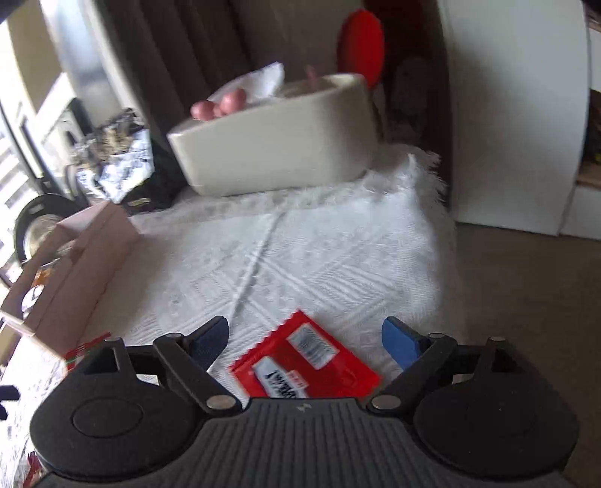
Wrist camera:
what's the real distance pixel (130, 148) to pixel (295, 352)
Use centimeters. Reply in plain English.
A string stretched from pixel (130, 148) to pixel (295, 352) would measure 36.0 centimetres.
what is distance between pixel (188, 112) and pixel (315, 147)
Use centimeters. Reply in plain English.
The distance of pixel (188, 112) from pixel (315, 147) is about 36.6 centimetres.
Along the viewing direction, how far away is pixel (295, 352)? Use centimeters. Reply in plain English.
Along the camera's viewing axis, pixel (295, 352) is 15.0 centimetres out.
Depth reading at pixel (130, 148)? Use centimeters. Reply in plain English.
The estimated depth of pixel (130, 148) from the camera is 32.2 centimetres.
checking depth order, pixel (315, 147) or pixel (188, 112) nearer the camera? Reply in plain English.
Comparing pixel (315, 147) with pixel (188, 112), the nearer to the camera is pixel (315, 147).
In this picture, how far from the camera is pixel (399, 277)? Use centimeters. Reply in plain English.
The z-distance from the camera to pixel (399, 277) is 17.3 centimetres.
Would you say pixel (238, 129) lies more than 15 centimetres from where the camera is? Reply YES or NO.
YES
